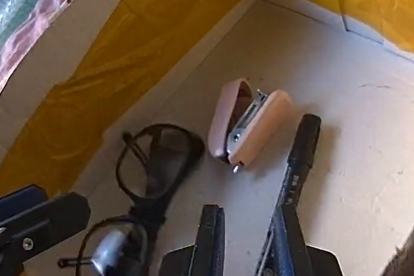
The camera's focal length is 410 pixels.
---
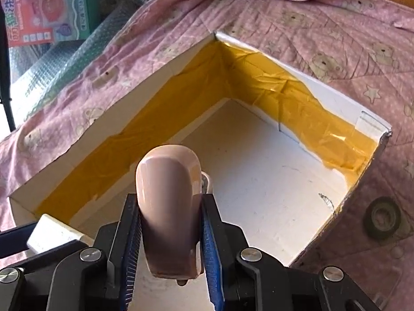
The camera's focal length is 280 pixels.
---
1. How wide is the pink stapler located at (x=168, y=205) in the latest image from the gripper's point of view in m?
about 0.024 m
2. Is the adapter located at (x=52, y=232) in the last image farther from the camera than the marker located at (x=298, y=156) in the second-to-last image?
no
